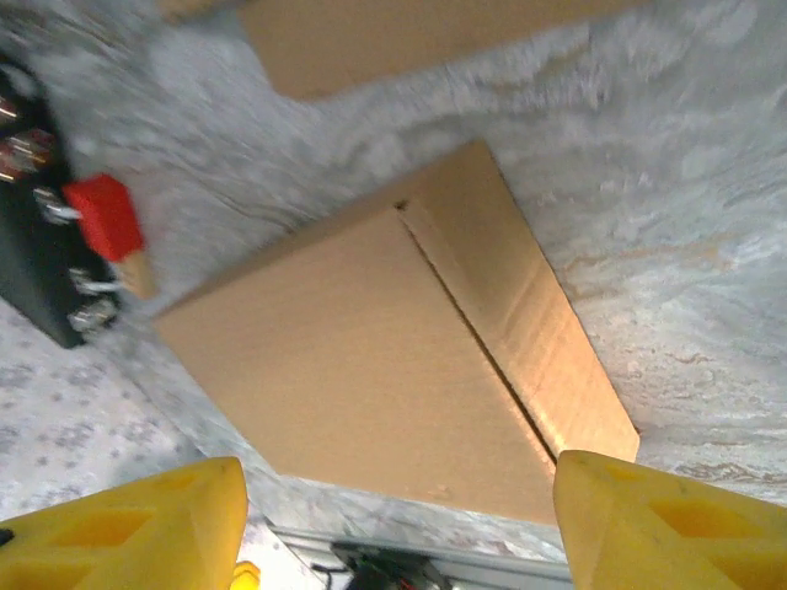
**How far must the end effector travel sideways and vertically to aim directly at the box at pixel (321,48)?**
left 3.0 cm and up 8.0 cm

**Relative to my fingertips, how far to the side is the black case at pixel (39,251)?**
left 29.9 cm

**Before grasping the red block at pixel (102,199), should you move the gripper right?**
no

**Quick sanity check: is the cardboard at pixel (400,350) closer than 20 cm to the end effector tips?**
yes

**Along the direction of approach, how far does the box at pixel (321,48) lie ahead of the tips?**
about 14.4 cm

